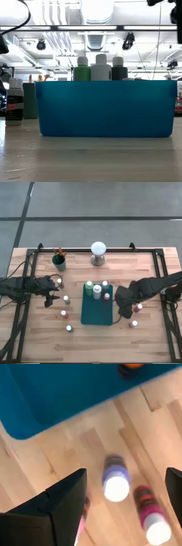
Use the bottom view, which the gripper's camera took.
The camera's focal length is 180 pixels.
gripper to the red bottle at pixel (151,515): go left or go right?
right
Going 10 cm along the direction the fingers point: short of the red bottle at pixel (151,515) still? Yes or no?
no
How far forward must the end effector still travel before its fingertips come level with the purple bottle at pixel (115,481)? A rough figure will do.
6 cm
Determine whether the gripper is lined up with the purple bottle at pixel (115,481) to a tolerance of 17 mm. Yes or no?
no
